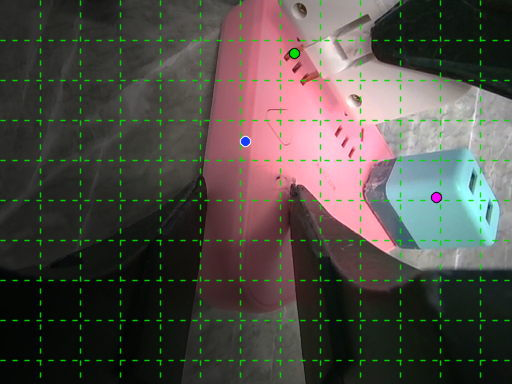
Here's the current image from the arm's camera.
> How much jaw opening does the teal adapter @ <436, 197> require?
5.3 centimeters.
